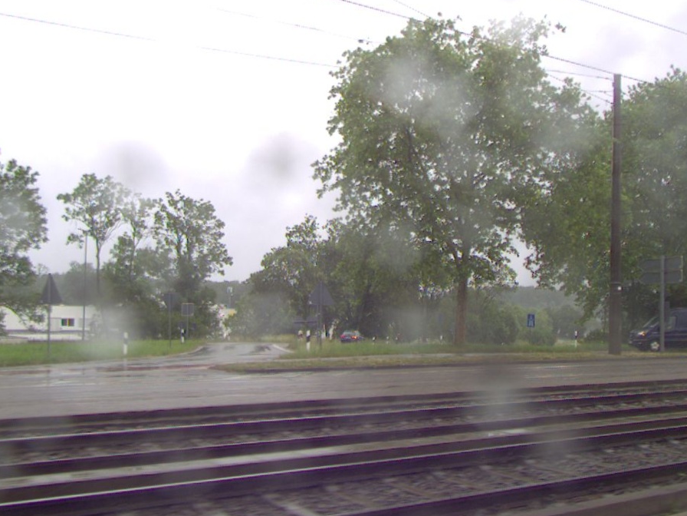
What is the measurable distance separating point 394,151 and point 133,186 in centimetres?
4121

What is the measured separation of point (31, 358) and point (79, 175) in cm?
4539

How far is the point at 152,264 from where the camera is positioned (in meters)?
76.4

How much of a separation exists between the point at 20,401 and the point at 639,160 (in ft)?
157

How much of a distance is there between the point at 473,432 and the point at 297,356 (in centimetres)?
1451

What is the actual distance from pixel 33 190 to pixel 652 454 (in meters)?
45.2

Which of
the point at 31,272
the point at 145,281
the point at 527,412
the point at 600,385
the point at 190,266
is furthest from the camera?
the point at 190,266

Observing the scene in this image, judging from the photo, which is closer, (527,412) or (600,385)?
(527,412)

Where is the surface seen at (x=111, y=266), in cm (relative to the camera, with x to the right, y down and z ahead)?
(-1994, 74, 6365)

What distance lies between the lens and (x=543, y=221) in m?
33.6

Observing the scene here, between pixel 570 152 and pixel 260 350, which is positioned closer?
pixel 260 350

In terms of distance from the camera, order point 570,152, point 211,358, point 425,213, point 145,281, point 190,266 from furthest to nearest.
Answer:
point 190,266
point 145,281
point 570,152
point 425,213
point 211,358

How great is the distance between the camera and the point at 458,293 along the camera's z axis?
3459cm

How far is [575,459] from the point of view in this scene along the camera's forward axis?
8.24 meters

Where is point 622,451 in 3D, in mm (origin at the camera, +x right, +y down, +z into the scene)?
(3151, 2108, 8638)

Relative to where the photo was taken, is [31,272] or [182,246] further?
[182,246]

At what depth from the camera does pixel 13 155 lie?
4672cm

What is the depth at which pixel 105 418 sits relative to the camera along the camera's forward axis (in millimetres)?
9635

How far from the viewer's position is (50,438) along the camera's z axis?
858 centimetres

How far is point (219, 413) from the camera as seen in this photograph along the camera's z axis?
34.2 feet

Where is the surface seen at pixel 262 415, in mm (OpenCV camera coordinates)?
(-1111, 2055, 10169)

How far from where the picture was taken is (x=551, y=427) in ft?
31.9

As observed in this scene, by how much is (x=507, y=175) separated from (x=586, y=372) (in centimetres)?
1483
